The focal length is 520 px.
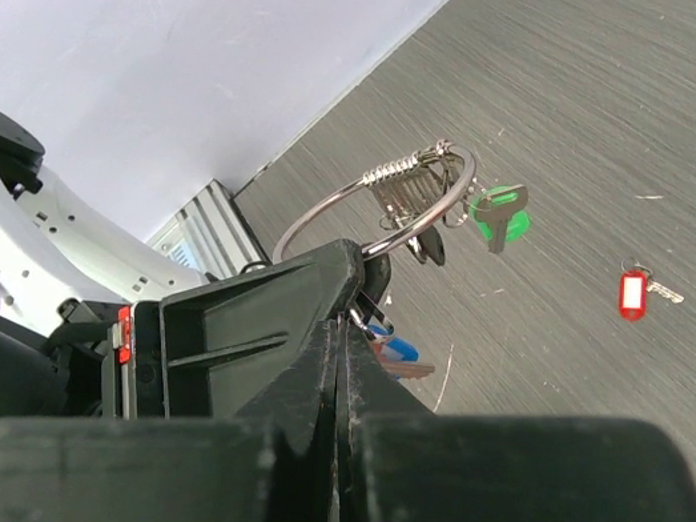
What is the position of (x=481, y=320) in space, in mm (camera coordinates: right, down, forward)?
(141, 63, 555)

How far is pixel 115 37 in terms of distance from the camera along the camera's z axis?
2.149ft

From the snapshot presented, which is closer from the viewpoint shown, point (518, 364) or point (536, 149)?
point (518, 364)

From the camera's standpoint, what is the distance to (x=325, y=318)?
6.23 inches

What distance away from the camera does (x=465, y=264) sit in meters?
0.59

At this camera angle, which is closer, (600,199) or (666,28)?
(600,199)

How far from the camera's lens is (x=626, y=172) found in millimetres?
544

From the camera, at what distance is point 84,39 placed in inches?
25.22

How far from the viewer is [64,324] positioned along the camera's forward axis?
0.884 ft

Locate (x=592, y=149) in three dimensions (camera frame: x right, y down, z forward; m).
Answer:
(0.268, -0.121, 0.572)

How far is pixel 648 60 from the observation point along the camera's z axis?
583mm

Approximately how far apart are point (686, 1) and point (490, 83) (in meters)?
0.23

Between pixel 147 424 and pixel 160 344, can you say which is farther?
pixel 160 344

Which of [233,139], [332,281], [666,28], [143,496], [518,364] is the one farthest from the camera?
[233,139]

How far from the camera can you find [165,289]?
51.1 centimetres

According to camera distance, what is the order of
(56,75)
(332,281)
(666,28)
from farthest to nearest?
(56,75)
(666,28)
(332,281)

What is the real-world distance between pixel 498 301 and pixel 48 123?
0.61 metres

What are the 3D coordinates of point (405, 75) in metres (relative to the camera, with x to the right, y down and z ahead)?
(0.082, -0.266, 0.754)

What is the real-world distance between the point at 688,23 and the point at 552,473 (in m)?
0.71

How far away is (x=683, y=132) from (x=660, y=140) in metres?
0.02

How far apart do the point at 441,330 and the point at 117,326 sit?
427 mm

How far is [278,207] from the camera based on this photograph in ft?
2.52

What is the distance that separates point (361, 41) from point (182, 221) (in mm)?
404
